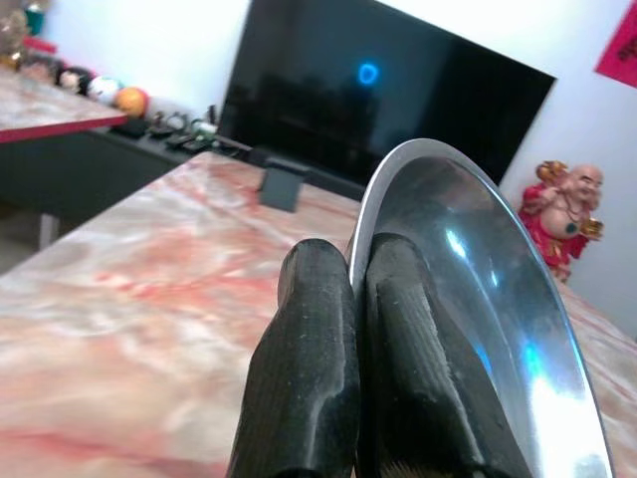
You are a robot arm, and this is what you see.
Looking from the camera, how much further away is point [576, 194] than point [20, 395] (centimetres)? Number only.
121.4
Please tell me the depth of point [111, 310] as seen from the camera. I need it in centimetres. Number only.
32.9
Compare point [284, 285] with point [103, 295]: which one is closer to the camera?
point [284, 285]
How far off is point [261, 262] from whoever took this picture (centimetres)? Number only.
49.6
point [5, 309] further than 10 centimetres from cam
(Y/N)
Y
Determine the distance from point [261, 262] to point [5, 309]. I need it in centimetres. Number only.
25.8
